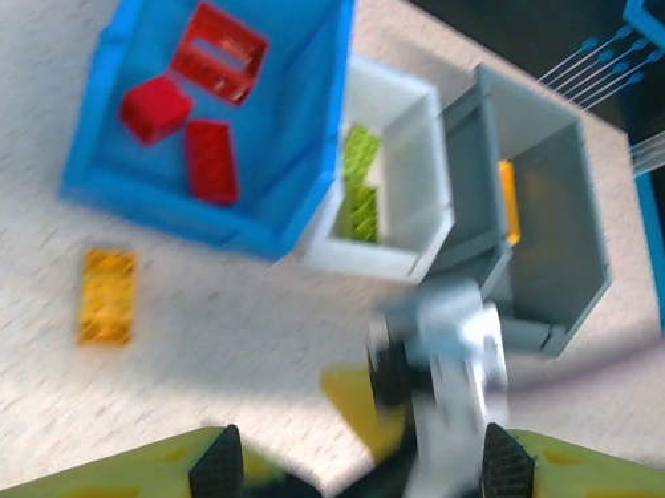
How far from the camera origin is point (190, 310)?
0.380 meters

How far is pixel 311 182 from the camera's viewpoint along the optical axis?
1.141 feet

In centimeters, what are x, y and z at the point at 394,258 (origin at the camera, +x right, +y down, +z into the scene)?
(5.3, 0.8, 43.9)

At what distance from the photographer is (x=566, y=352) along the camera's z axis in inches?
23.15

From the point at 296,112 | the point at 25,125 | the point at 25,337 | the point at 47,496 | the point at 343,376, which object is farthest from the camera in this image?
the point at 296,112

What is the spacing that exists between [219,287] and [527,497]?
1.137ft

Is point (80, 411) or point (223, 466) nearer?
point (223, 466)

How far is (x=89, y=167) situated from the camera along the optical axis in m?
0.317

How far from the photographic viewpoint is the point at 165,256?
1.258 ft

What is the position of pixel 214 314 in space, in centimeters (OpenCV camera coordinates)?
(-8.8, 4.9, 38.8)

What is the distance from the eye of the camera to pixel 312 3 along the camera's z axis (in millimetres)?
447

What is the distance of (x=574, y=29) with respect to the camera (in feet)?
2.195

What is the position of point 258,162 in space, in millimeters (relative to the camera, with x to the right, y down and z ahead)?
(-63, -73, 447)

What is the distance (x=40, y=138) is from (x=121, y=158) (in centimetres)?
5.2

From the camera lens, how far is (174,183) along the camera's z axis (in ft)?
1.322

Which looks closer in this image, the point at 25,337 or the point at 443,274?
the point at 25,337

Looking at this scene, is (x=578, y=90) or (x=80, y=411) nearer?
(x=80, y=411)

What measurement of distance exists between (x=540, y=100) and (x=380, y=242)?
216 millimetres

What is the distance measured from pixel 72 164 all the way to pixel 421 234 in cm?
27.7

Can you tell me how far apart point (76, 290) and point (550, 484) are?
1.123 ft

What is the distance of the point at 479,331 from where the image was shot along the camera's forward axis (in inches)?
6.69

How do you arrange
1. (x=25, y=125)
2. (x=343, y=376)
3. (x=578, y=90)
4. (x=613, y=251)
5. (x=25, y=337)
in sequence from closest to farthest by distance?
(x=343, y=376) < (x=25, y=337) < (x=25, y=125) < (x=613, y=251) < (x=578, y=90)

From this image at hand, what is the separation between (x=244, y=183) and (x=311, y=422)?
0.200m
